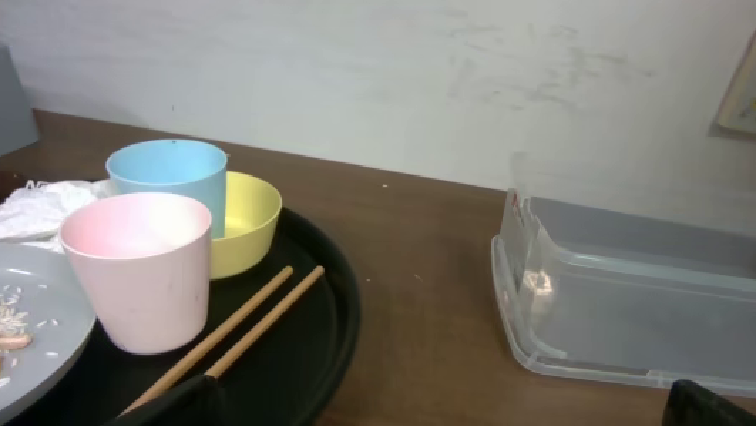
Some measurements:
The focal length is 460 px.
If you guide a person sharing the camera's view toward the white napkin near (26, 220) by clock directions, with 12 straight ahead, is it closer to 3 o'clock or 9 o'clock?
A. 3 o'clock
B. 9 o'clock
B. 9 o'clock
Would it be wrong to say the gripper is to the right of the blue cup in the wrist camera image?
A. no
B. yes
A. no
Going by the picture, should the blue cup be shifted right or left to make it less off-centre?
A. left
B. right
B. right
